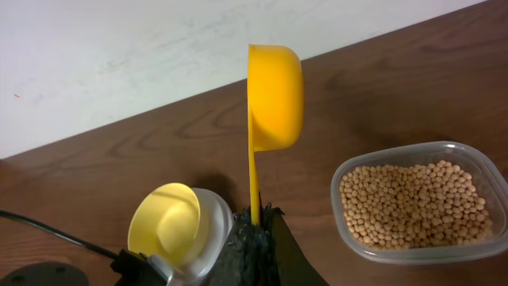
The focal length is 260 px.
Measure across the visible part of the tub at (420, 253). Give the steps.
True size ≈ 12.5 cm
Opposite edges: (414, 144), (426, 264)
Size in the image = √((426 − 414)² + (264 − 144)²) = 121 px
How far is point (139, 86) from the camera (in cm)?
59.3
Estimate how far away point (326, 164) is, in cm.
39.9
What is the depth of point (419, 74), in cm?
42.5
